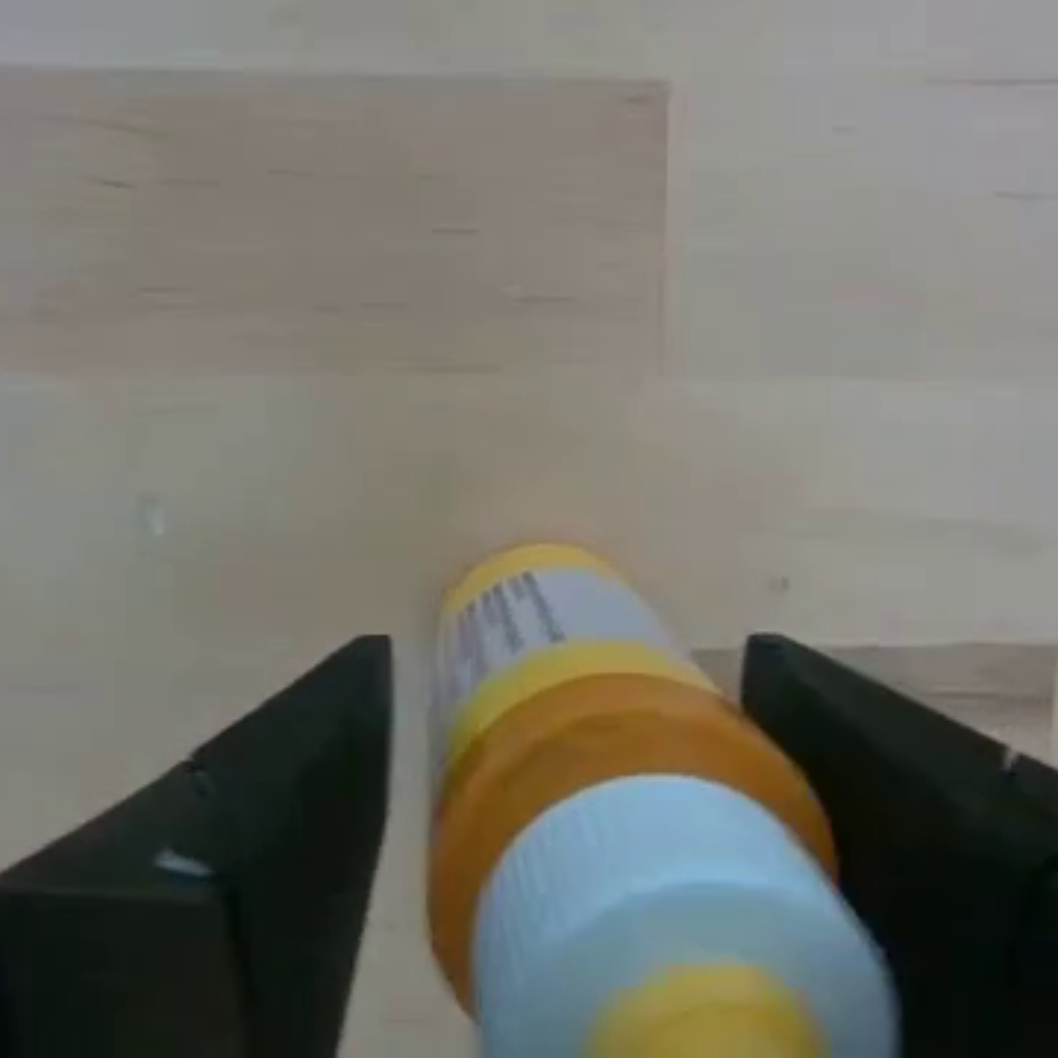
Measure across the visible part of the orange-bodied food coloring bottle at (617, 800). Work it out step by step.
Physical size ≈ 3.1 cm
Edge pixels: (436, 800), (818, 800)
Size in pixels = 818 − 436 = 382 px
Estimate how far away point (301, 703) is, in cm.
8.6
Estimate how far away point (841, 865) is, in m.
0.087
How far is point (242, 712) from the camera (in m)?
0.154
